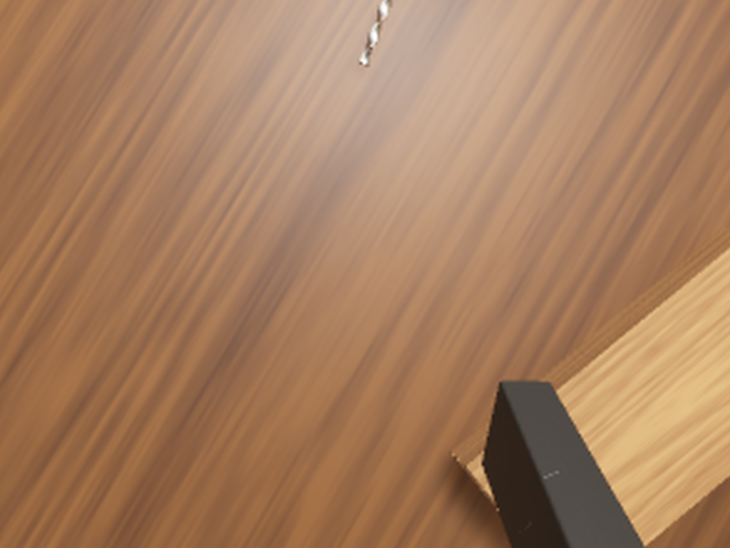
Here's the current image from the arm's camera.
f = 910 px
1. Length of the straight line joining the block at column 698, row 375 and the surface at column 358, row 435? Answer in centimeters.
My estimate is 11.1cm.
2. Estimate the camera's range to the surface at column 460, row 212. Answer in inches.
The surface at column 460, row 212 sits about 13.3in away.
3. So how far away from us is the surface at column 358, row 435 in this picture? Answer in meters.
It's about 0.332m away.
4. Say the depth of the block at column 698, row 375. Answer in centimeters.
It's about 31.6cm away.
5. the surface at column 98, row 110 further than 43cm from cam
no
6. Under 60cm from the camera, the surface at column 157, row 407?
yes
